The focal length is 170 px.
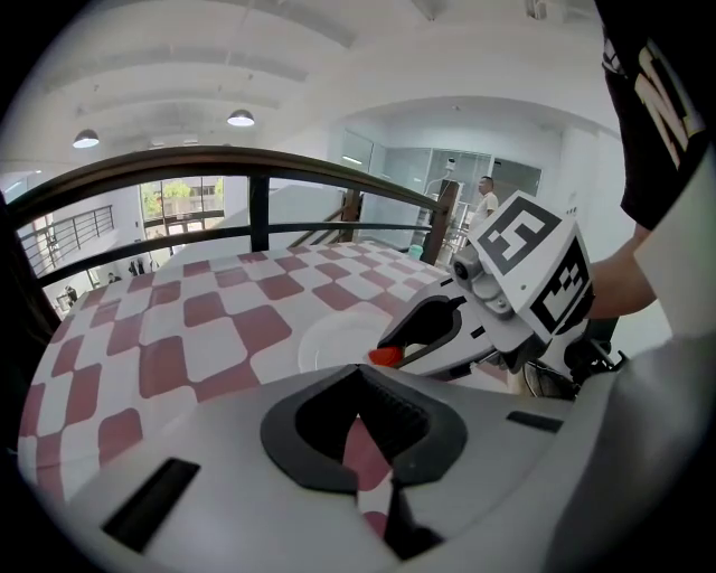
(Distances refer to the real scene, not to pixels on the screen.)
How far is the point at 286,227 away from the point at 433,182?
3.763 meters

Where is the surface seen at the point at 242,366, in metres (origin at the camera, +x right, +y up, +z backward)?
(-0.126, -0.091, -0.154)

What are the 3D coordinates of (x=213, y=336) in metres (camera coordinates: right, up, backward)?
(-0.186, -0.068, -0.174)

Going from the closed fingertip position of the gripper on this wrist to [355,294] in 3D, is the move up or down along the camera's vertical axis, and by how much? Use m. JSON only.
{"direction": "up", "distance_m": 0.033}

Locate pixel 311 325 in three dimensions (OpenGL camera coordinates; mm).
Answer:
(-65, -59, -234)

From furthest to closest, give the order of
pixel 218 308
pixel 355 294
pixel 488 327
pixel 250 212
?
pixel 250 212
pixel 355 294
pixel 218 308
pixel 488 327

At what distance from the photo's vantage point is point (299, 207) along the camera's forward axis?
76.21 inches

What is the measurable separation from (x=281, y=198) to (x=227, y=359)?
2.071 m

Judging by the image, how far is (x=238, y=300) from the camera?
0.810 ft

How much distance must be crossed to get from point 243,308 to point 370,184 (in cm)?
71.2

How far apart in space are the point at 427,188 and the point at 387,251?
3550mm

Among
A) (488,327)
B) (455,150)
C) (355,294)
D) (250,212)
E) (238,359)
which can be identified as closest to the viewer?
(488,327)

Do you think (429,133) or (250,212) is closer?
(250,212)

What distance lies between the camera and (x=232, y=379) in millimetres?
136

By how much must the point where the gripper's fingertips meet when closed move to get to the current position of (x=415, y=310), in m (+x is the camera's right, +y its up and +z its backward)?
(0.054, 0.026, -0.060)

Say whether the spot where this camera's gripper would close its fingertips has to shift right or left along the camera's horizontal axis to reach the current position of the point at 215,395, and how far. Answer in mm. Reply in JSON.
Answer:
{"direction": "left", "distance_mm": 145}

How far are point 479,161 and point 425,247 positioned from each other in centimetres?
275.3

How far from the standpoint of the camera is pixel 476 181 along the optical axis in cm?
255.3

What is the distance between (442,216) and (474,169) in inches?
92.68

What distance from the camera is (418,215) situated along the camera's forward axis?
3.556 metres

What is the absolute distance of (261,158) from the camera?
36.1 cm

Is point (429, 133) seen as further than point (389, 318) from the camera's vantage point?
Yes

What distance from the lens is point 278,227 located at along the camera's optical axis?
52.3 centimetres

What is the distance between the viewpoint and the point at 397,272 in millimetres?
467

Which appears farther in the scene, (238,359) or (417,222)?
(417,222)

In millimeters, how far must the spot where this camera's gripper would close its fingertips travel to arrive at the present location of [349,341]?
116

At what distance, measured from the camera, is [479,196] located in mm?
2606
